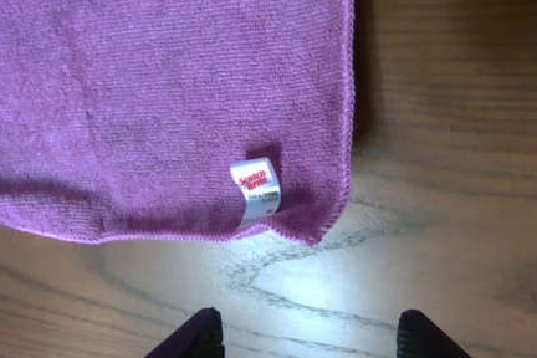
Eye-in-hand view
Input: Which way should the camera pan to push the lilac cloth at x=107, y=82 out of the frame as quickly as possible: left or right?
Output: right
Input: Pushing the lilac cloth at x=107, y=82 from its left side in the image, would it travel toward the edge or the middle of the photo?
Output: the middle
